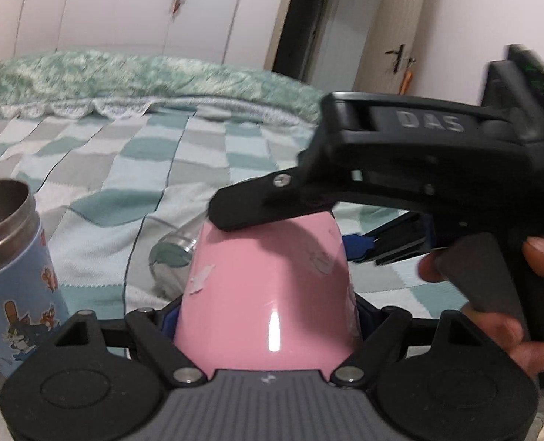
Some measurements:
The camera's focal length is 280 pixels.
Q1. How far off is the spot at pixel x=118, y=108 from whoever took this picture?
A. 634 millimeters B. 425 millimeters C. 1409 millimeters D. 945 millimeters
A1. A. 634 millimeters

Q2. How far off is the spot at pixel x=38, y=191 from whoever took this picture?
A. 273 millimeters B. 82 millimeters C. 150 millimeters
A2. A. 273 millimeters

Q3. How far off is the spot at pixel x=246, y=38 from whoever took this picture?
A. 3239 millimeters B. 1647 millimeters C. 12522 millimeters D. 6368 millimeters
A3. B. 1647 millimeters

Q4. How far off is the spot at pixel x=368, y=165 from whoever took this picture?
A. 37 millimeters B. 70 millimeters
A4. B. 70 millimeters

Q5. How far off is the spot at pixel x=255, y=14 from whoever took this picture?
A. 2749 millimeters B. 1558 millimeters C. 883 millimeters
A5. B. 1558 millimeters

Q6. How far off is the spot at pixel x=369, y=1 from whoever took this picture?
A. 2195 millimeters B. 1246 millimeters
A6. A. 2195 millimeters

